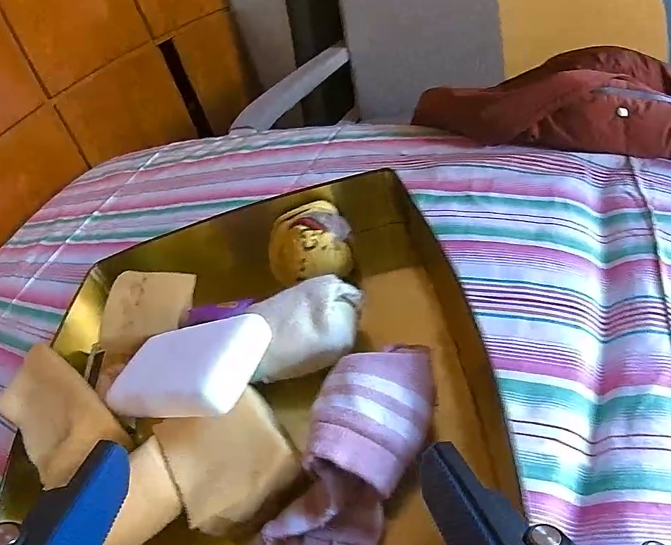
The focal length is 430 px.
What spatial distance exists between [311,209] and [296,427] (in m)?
0.161

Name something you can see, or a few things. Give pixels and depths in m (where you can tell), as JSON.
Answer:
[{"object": "pink striped cloth", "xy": [366, 431], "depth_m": 0.179}, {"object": "dark red jacket", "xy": [628, 108]}]

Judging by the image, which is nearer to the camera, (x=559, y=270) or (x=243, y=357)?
(x=243, y=357)

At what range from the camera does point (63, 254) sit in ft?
1.644

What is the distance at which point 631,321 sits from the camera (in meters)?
0.234

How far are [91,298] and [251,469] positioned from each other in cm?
23.8

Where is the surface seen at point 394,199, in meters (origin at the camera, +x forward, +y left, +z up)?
(0.335, -0.047, 0.057)

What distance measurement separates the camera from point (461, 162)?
40.0cm

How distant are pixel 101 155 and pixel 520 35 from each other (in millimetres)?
1008

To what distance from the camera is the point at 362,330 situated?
282 mm

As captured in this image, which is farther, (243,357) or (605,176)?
(605,176)

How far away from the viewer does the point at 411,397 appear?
0.629ft

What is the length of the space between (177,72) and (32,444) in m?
1.193

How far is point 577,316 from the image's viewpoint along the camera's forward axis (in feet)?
0.814

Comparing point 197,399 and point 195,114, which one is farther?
point 195,114

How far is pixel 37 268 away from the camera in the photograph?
19.41 inches

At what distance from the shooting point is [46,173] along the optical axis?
0.808m

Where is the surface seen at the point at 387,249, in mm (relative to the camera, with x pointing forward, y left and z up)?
(335, -41, 18)
